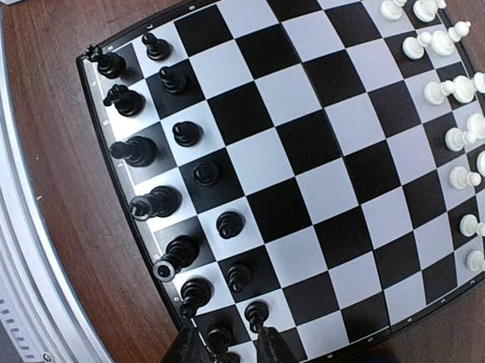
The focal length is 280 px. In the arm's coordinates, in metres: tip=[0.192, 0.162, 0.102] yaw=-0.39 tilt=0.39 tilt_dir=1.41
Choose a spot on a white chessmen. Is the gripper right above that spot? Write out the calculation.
White chessmen: at (391, 7)
Going straight down, the gripper lands at: (238, 287)
Gap right in the picture ≈ 0.109 m
Gap up in the picture ≈ 0.174 m
Picture right, in the arm's axes = (cos(yaw), sin(yaw)) = (cos(-0.39), sin(-0.39)) = (0.925, -0.380)
Picture up, in the arm's axes = (-sin(yaw), cos(yaw)) = (0.380, 0.925)
Move = gap right × picture right + gap up × picture up = 0.109 × (0.925, -0.380) + 0.174 × (0.380, 0.925) = (0.167, 0.120) m
Target = tip + move = (0.192, 0.162) + (0.167, 0.120) = (0.359, 0.282) m
Distance to move = √(0.167² + 0.120²) = 0.206 m
Lined up (within 0.02 m)? 0.206 ≥ 0.02, so no
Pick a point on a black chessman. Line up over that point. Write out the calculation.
Black chessman: at (112, 64)
Going straight down, the gripper lands at: (238, 287)
Gap right in the picture ≈ -0.079 m
Gap up in the picture ≈ 0.136 m
Picture right, in the arm's axes = (cos(yaw), sin(yaw)) = (cos(-0.39), sin(-0.39)) = (0.925, -0.380)
Picture up, in the arm's axes = (-sin(yaw), cos(yaw)) = (0.380, 0.925)
Move = gap right × picture right + gap up × picture up = -0.079 × (0.925, -0.380) + 0.136 × (0.380, 0.925) = (-0.021, 0.156) m
Target = tip + move = (0.192, 0.162) + (-0.021, 0.156) = (0.171, 0.318) m
Distance to move = √((-0.021)² + 0.156²) = 0.157 m
Already lined up (within 0.02 m)? 0.157 ≥ 0.02, so no
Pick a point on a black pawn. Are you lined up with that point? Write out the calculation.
Black pawn: at (157, 48)
Going straight down, the gripper lands at: (238, 287)
Gap right in the picture ≈ -0.046 m
Gap up in the picture ≈ 0.142 m
Picture right, in the arm's axes = (cos(yaw), sin(yaw)) = (cos(-0.39), sin(-0.39)) = (0.925, -0.380)
Picture up, in the arm's axes = (-sin(yaw), cos(yaw)) = (0.380, 0.925)
Move = gap right × picture right + gap up × picture up = -0.046 × (0.925, -0.380) + 0.142 × (0.380, 0.925) = (0.011, 0.149) m
Target = tip + move = (0.192, 0.162) + (0.011, 0.149) = (0.203, 0.311) m
Distance to move = √(0.011² + 0.149²) = 0.149 m
Lined up (within 0.02 m)? 0.149 ≥ 0.02, so no
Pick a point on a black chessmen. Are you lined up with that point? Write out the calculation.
Black chessmen: at (138, 151)
Going straight down, the gripper lands at: (238, 287)
Gap right in the picture ≈ -0.058 m
Gap up in the picture ≈ 0.077 m
Picture right, in the arm's axes = (cos(yaw), sin(yaw)) = (cos(-0.39), sin(-0.39)) = (0.925, -0.380)
Picture up, in the arm's axes = (-sin(yaw), cos(yaw)) = (0.380, 0.925)
Move = gap right × picture right + gap up × picture up = -0.058 × (0.925, -0.380) + 0.077 × (0.380, 0.925) = (-0.024, 0.093) m
Target = tip + move = (0.192, 0.162) + (-0.024, 0.093) = (0.168, 0.255) m
Distance to move = √((-0.024)² + 0.093²) = 0.096 m
Lined up (within 0.02 m)? 0.096 ≥ 0.02, so no
